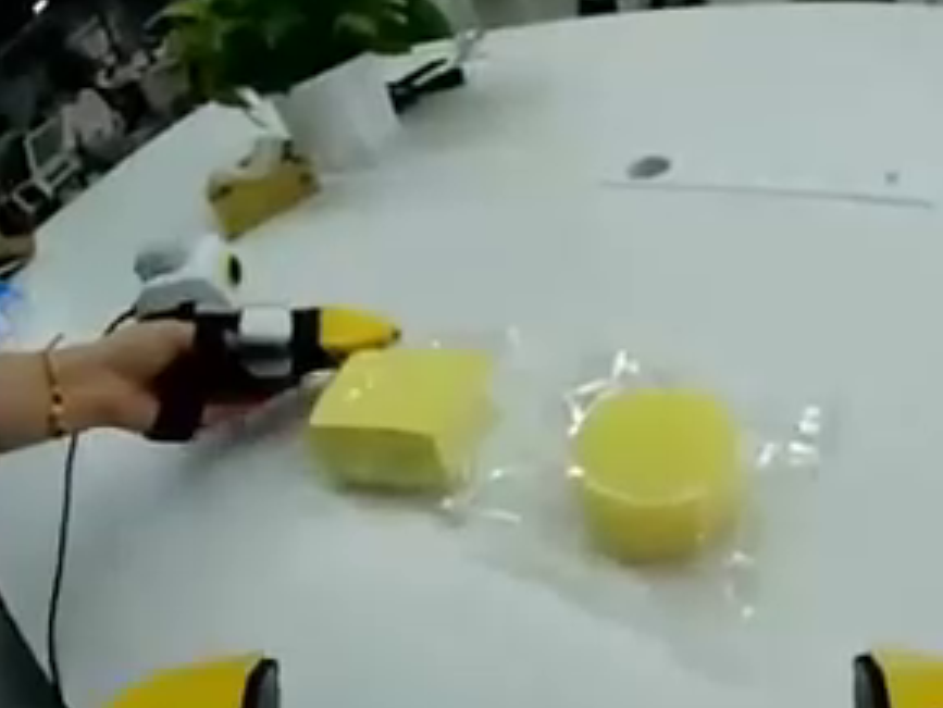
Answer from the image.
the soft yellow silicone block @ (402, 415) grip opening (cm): 10.1
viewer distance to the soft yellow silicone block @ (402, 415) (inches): 14.2
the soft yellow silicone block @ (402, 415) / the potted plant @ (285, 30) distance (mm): 562
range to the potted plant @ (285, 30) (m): 0.674
